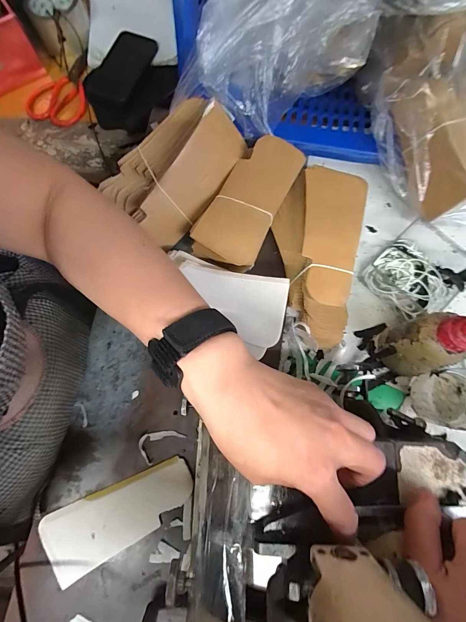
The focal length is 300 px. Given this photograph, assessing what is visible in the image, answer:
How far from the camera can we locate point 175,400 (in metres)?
0.380

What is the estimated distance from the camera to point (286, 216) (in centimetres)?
40.7

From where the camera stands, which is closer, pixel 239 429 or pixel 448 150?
pixel 239 429

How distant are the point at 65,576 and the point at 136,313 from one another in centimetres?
33.6

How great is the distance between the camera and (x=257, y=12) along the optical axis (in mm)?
324

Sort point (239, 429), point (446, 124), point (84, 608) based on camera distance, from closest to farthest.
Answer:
point (239, 429), point (84, 608), point (446, 124)

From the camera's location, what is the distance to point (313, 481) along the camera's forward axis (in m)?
0.168

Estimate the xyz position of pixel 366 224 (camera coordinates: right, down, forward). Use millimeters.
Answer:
(195, -125, 442)

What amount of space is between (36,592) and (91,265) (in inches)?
14.52

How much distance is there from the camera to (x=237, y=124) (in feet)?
1.380

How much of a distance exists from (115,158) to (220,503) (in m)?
0.570

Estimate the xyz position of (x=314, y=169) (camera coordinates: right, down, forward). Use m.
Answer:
(0.112, -0.194, 0.416)

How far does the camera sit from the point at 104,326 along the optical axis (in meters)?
0.407

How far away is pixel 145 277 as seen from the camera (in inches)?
8.24

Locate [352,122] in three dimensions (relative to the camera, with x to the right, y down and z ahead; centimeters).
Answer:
(18.5, -29.1, 46.7)

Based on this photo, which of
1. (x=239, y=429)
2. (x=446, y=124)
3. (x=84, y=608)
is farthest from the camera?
(x=446, y=124)

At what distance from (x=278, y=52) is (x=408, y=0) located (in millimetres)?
129

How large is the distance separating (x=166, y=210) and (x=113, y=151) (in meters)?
0.262

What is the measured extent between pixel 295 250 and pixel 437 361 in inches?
7.77

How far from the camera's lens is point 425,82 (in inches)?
13.83

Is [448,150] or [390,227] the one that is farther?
[390,227]

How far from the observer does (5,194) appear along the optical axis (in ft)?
0.730
